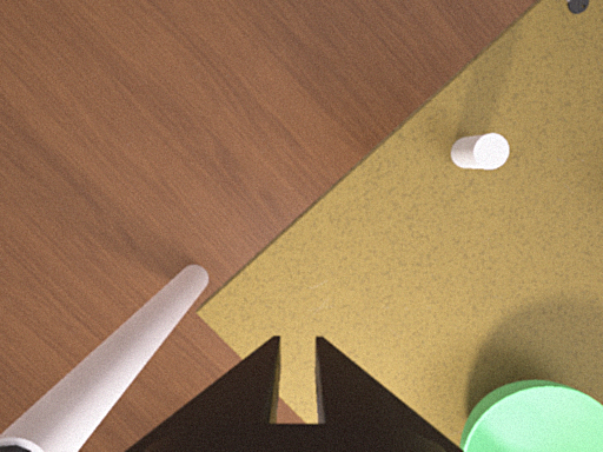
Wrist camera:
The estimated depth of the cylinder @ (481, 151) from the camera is 0.41 metres.
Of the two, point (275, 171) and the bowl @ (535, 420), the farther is point (275, 171).
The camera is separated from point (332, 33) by 1.25 metres.
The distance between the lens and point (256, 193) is 1.33 metres.
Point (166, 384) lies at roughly 1.43 metres from the camera.
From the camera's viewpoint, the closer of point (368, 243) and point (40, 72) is point (368, 243).
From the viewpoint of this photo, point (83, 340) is 1.41 metres away.
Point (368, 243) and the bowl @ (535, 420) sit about 0.31 metres from each other.
